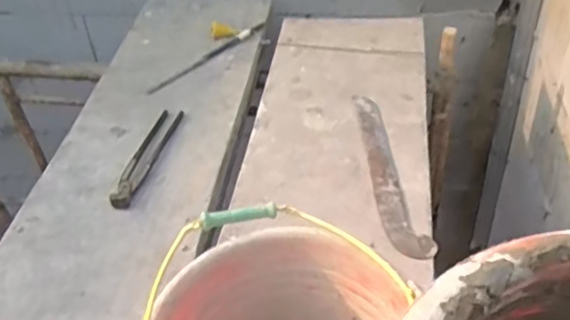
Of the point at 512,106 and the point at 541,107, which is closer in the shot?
the point at 541,107

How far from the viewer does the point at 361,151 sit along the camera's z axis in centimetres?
104.3

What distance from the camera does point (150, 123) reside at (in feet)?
3.730

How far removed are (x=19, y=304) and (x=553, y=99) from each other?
43.62 inches

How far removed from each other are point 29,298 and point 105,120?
0.403m

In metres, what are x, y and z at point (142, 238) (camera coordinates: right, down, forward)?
(-0.214, 0.118, 0.935)

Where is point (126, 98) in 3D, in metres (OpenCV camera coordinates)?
(-0.307, -0.119, 1.205)

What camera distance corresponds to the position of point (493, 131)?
71.30 inches

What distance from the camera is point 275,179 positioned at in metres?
1.021

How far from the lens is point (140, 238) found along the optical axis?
933mm

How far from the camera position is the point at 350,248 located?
63.8cm

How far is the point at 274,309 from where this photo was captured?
0.668 metres

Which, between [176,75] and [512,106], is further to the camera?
[512,106]

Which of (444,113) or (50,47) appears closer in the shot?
(444,113)

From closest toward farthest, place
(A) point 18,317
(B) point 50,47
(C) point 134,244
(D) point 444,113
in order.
1. (A) point 18,317
2. (C) point 134,244
3. (D) point 444,113
4. (B) point 50,47

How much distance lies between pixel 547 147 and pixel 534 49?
0.867 ft

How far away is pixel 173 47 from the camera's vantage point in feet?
4.547

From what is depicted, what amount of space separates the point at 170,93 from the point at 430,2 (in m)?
0.774

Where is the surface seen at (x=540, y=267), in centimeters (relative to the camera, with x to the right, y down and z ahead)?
(12.5, 5.3, 30.4)

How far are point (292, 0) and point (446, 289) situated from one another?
145.3 cm

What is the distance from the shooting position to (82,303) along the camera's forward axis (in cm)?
84.7

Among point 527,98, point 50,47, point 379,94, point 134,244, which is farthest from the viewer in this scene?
point 50,47

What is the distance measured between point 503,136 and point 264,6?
2.539 ft
